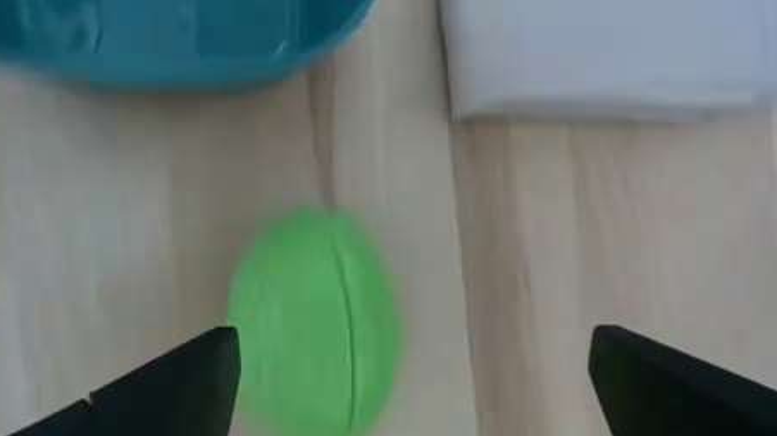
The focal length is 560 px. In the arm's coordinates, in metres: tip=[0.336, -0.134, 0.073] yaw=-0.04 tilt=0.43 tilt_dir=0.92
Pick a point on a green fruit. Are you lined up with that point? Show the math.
Green fruit: at (310, 343)
Going straight down, the gripper lands at: (372, 332)
Error right in the image ~ -0.017 m
Error up in the image ~ -0.002 m
Image right, in the arm's axes = (cos(yaw), sin(yaw)) = (cos(-0.04), sin(-0.04)) = (0.999, -0.040)
Image up, in the arm's axes = (-sin(yaw), cos(yaw)) = (0.040, 0.999)
Move = error right * image right + error up * image up = -0.017 * (0.999, -0.040) + (-0.002) * (0.040, 0.999) = (-0.017, -0.001) m
New position = tip + move = (0.336, -0.134) + (-0.017, -0.001) = (0.319, -0.135) m
Distance to move = sqrt((-0.017)**2 + (-0.001)**2) = 0.017 m
Lined up (within 0.02 m)? 0.017 < 0.02, so yes
